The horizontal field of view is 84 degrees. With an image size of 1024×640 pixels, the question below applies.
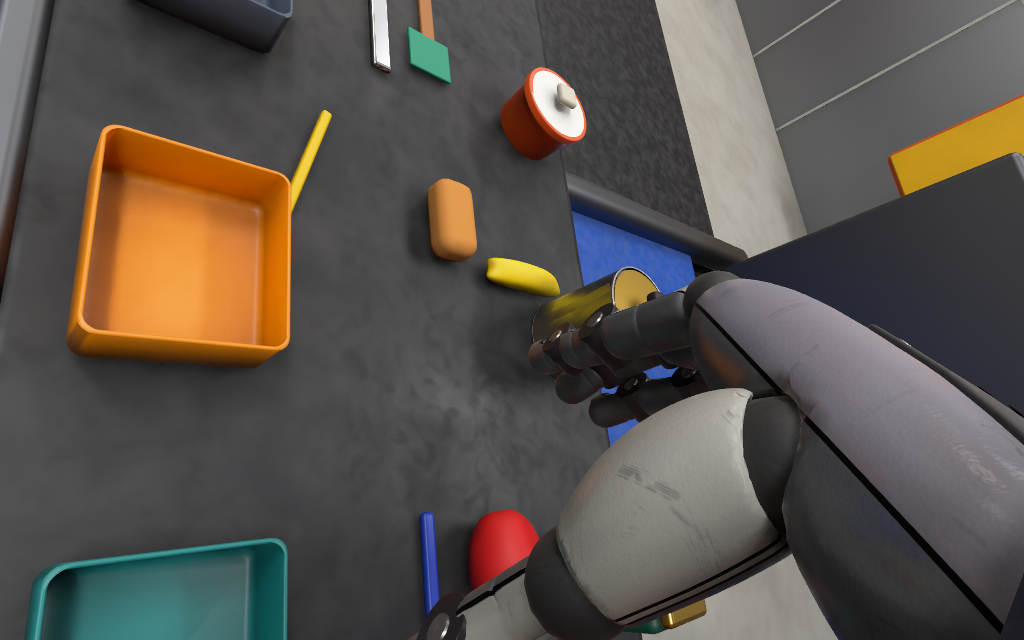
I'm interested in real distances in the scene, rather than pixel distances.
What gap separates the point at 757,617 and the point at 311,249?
2.65 m

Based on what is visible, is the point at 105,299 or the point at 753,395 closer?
the point at 753,395

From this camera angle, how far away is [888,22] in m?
4.35

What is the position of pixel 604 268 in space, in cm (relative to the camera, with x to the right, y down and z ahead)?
(34.1, -19.0, 208.8)

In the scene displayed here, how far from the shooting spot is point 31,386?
309 mm

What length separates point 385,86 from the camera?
560mm

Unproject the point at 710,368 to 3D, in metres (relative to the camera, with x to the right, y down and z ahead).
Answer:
(0.034, 0.008, 0.097)

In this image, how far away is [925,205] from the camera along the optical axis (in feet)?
6.92

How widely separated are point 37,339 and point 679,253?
2.45 meters

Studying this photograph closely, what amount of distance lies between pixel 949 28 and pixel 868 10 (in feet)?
2.09

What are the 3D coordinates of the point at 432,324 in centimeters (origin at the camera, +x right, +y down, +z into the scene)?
(-7.1, 0.4, 50.7)

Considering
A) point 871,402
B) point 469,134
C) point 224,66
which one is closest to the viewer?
point 871,402

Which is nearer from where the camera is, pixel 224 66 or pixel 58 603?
pixel 58 603

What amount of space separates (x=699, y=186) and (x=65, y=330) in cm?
313.4

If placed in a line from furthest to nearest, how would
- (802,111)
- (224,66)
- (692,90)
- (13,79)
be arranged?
(802,111)
(692,90)
(224,66)
(13,79)

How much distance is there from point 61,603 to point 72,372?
121 mm

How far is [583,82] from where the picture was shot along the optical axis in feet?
8.44

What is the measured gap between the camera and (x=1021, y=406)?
6.035 feet

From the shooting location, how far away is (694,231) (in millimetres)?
2517

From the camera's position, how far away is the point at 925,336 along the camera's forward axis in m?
2.06

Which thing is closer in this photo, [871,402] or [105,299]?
[871,402]

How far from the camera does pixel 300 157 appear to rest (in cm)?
46.9

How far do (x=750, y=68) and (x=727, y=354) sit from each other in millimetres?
5755
